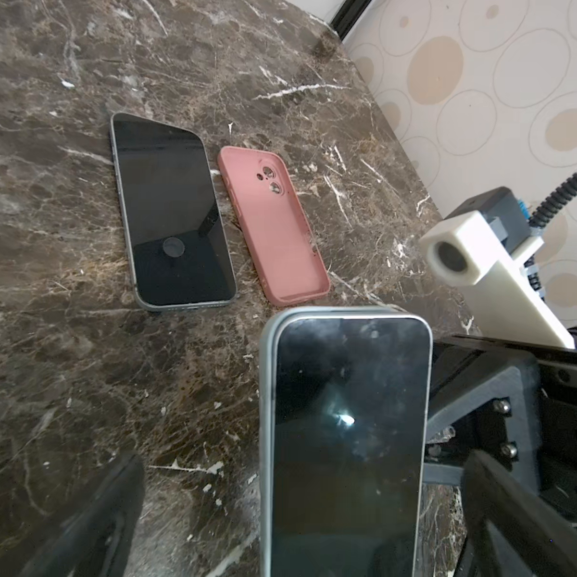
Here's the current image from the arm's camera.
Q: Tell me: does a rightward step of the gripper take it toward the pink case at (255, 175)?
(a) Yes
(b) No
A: b
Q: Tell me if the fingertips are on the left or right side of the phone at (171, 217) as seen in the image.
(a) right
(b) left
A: a
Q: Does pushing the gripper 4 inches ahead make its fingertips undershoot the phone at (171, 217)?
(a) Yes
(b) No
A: a
